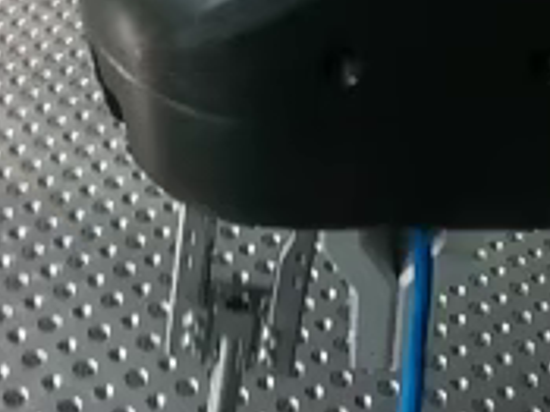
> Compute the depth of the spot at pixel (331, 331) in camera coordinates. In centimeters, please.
About 40.5cm.
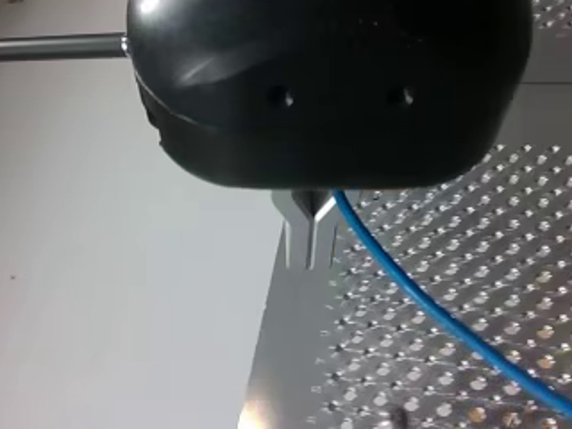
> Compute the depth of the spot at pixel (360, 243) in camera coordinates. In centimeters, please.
About 42.2cm.
